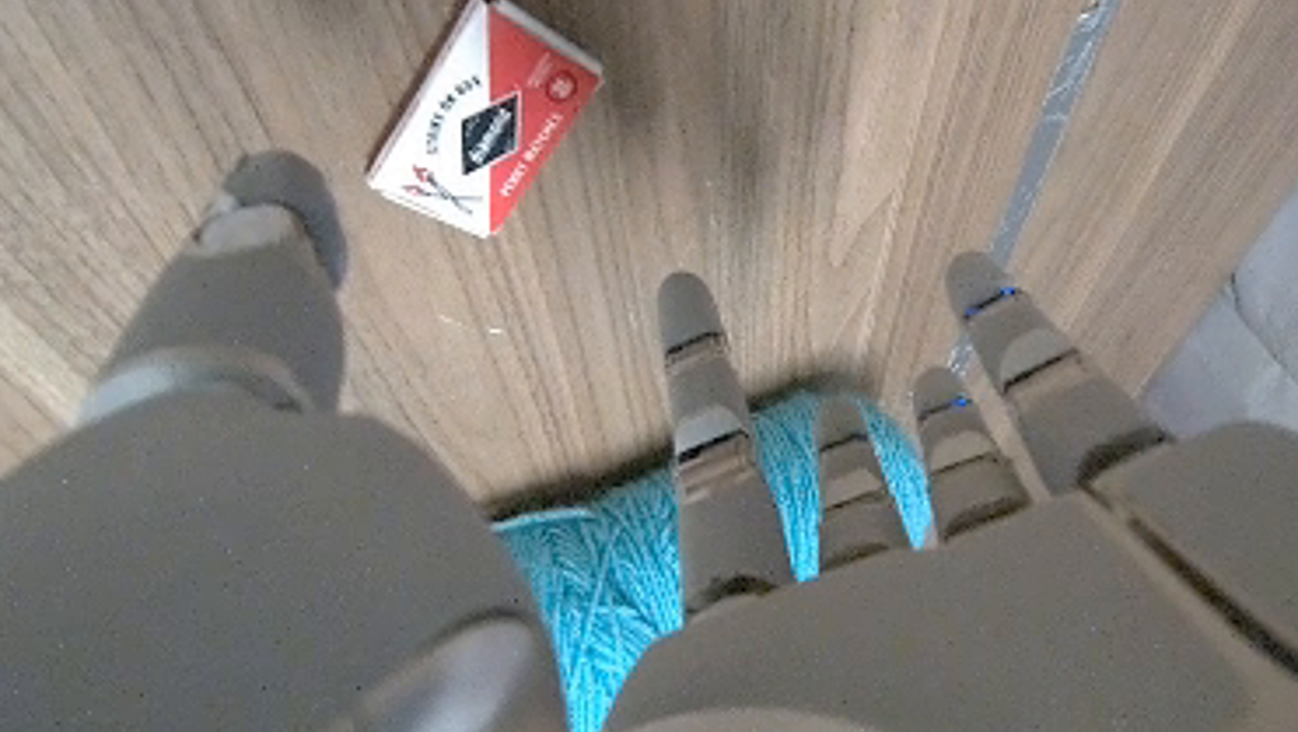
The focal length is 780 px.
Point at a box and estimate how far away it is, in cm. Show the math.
Pixel: (509, 82)
Opposite edges: (431, 211), (543, 25)
Size in the image = sqrt((543 - 431)^2 + (211 - 25)^2) = 217 px
True size ≈ 5.4 cm
Distance = focal length * true size / size in the image = 780 * 5.4 / 217 = 19.4 cm
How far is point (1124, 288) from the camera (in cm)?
50.1
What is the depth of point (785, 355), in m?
0.364
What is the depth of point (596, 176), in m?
0.240
